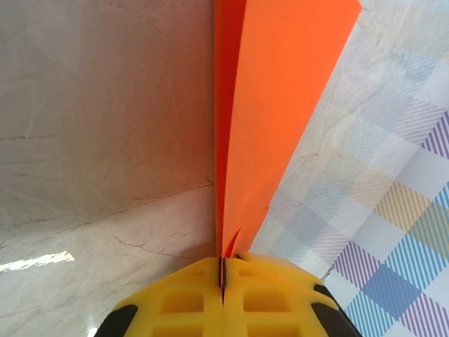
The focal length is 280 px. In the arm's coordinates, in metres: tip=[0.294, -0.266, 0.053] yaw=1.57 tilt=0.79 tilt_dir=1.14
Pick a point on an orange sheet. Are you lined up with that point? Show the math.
Orange sheet: at (280, 105)
Where the gripper would land if it went straight down: (163, 213)
Error right in the picture ≈ 0.058 m
Error up in the picture ≈ 0.029 m
Picture right, in the arm's axes = (cos(yaw), sin(yaw)) = (cos(1.57), sin(1.57)) = (0.001, 1.000)
Picture up, in the arm's axes = (-sin(yaw), cos(yaw)) = (-1.000, 0.001)
Move = error right × picture right + error up × picture up = 0.058 × (0.001, 1.000) + 0.029 × (-1.000, 0.001) = (-0.029, 0.058) m
Goal = tip + move = (0.294, -0.266) + (-0.029, 0.058) = (0.265, -0.208) m
Distance to move = √((-0.029)² + 0.058²) = 0.065 m
Lined up (within 0.02 m)? 0.065 ≥ 0.02, so no
